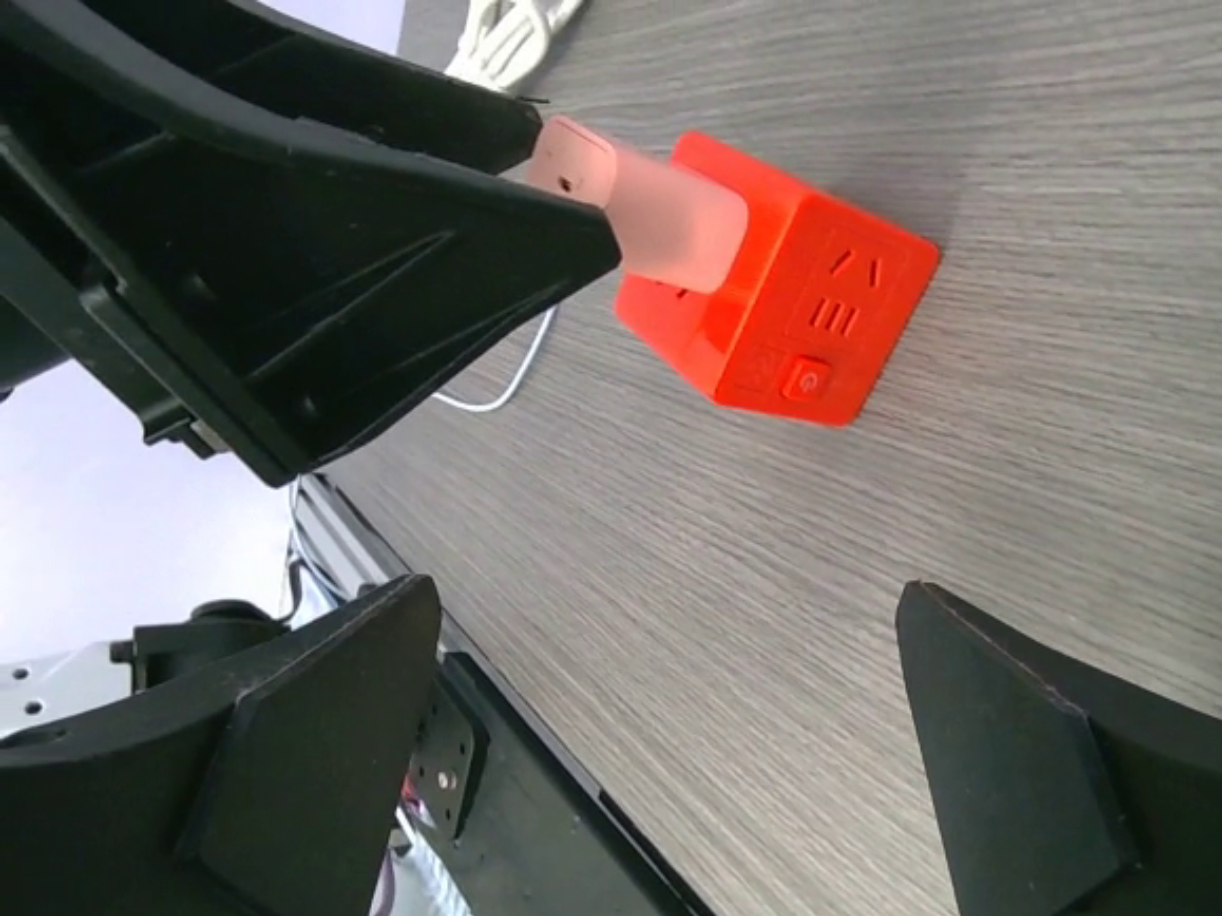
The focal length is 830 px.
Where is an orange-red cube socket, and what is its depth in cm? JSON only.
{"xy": [794, 338], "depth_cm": 22.2}
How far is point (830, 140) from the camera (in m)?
0.268
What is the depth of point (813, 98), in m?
0.275
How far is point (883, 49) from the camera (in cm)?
25.3
